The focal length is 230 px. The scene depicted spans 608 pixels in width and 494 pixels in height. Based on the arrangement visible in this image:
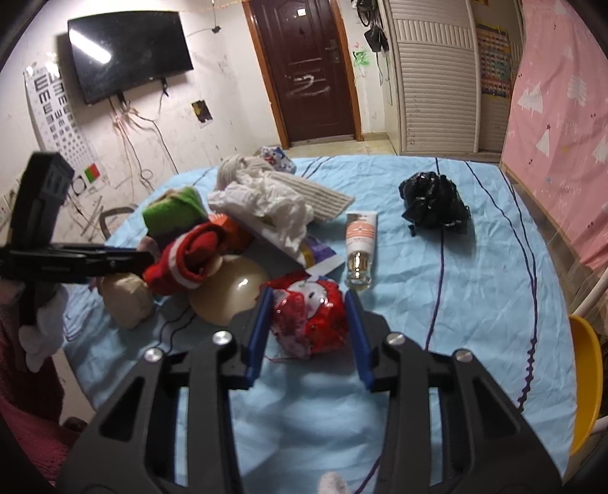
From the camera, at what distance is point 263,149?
26.4 centimetres

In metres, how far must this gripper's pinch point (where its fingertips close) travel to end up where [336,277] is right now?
0.04

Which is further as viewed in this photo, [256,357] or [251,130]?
[251,130]

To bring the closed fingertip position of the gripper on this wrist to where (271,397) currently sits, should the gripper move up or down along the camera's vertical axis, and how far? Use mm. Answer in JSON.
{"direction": "down", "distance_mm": 50}

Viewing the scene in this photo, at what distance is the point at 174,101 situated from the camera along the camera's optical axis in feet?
3.90

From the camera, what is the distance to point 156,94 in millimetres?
1009

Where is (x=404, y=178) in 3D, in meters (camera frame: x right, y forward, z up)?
(0.107, 0.238, 0.068)

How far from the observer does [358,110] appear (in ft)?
6.96

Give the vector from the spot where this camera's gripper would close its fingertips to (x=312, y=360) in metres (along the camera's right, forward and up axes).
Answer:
(0.002, -0.009, -0.032)

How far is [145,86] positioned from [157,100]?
0.456 ft

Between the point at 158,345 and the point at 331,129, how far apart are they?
2.59 meters

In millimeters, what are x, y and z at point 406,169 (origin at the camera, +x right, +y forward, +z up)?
(117, 252, 83)

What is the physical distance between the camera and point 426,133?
1631 mm

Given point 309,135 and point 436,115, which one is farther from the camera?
point 309,135

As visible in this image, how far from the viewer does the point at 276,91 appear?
6.925 feet

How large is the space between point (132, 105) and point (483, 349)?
153.0 cm

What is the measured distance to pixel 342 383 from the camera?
0.351 feet

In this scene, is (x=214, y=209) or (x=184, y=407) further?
(x=214, y=209)

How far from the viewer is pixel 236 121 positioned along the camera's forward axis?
81.59 inches

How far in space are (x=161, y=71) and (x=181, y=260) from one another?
1.56 metres

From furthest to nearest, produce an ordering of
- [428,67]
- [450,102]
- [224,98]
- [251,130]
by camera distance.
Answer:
[251,130], [224,98], [450,102], [428,67]

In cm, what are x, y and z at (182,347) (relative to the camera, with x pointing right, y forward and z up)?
(-9.0, 13.8, -7.8)

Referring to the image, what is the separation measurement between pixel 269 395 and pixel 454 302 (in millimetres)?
127

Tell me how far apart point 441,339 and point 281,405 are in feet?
0.32

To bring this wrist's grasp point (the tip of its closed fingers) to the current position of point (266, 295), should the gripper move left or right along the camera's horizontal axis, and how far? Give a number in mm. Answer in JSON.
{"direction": "left", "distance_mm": 21}

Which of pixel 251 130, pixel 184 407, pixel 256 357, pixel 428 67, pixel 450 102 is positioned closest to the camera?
pixel 256 357

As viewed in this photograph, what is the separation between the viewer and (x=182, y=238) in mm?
142
